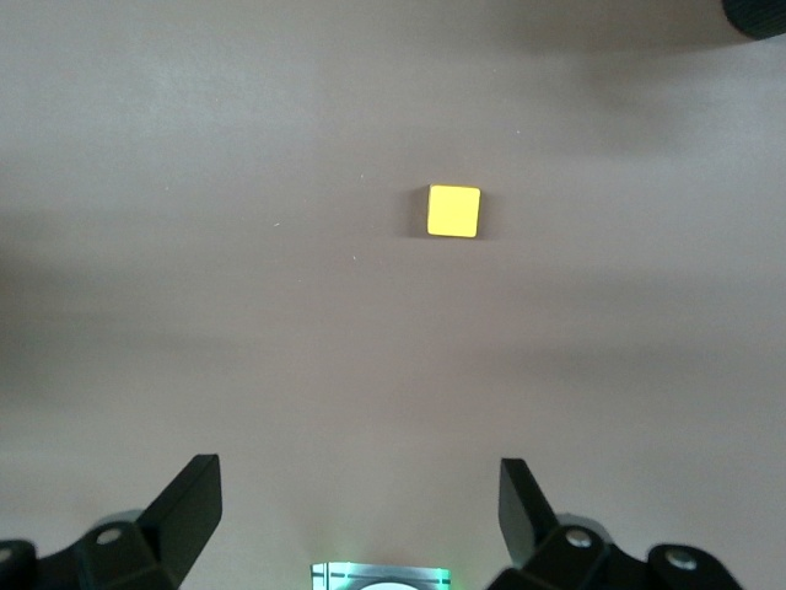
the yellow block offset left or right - right: 0.074 m
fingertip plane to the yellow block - 0.338 m
